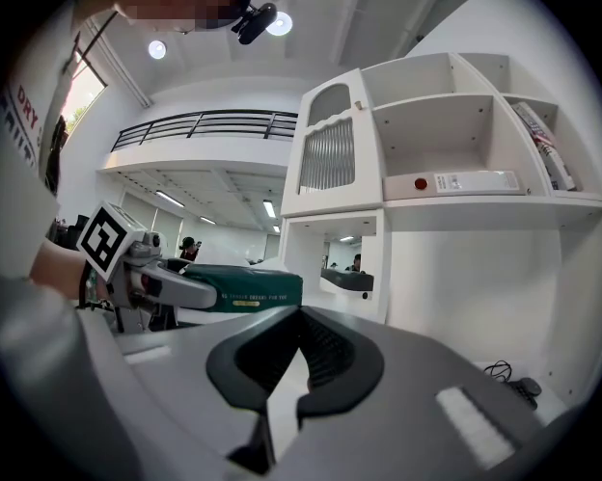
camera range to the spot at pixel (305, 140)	1.5 ft.
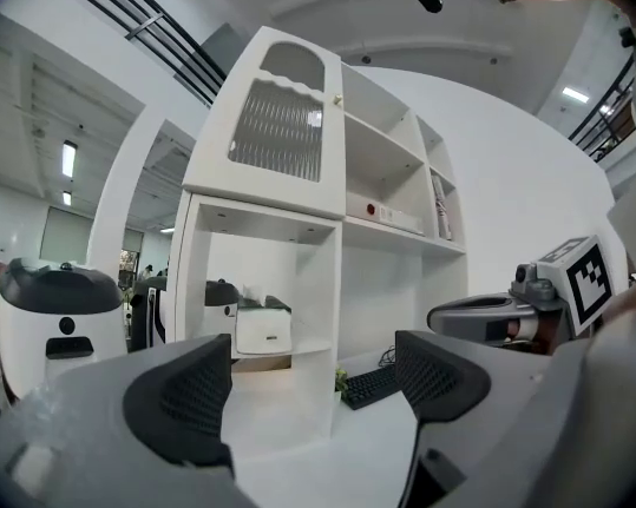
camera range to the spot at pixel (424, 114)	3.1 ft.
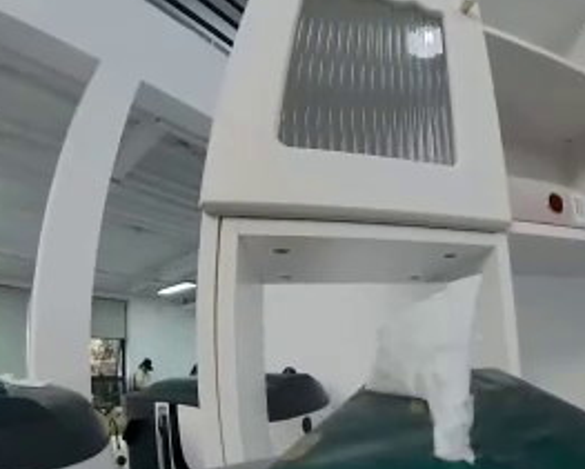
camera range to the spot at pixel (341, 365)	4.2 ft.
